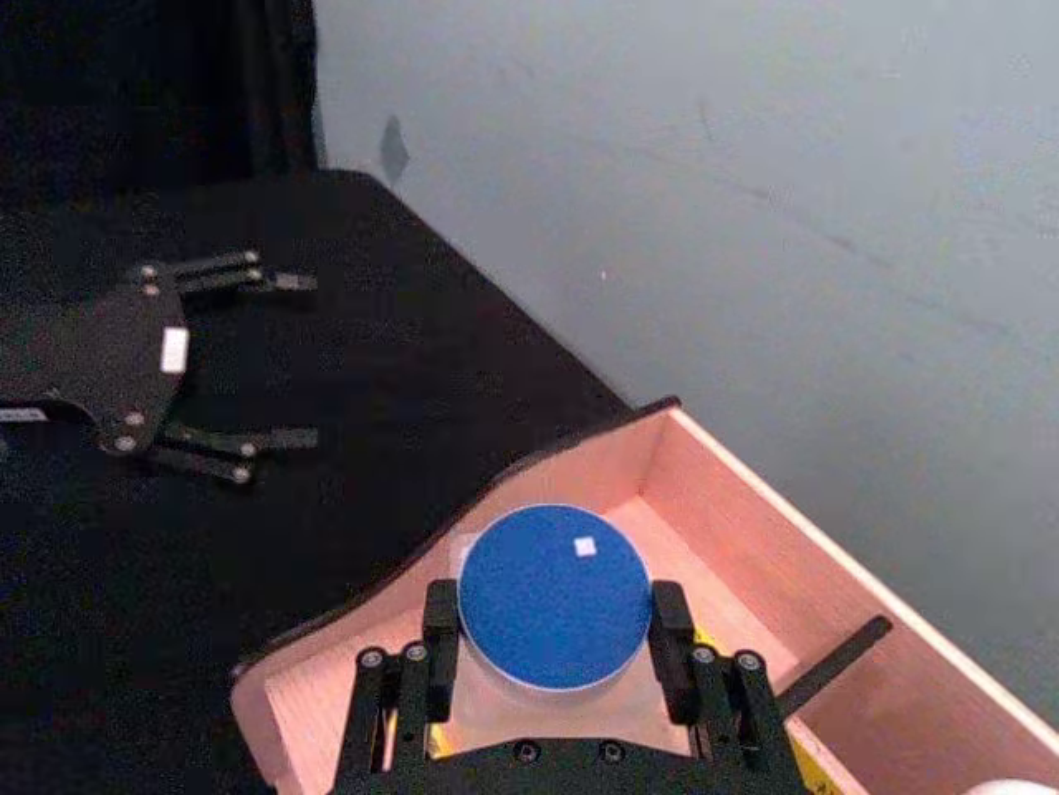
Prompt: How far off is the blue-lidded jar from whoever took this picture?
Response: 0.156 metres

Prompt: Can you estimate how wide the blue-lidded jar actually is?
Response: 0.044 metres

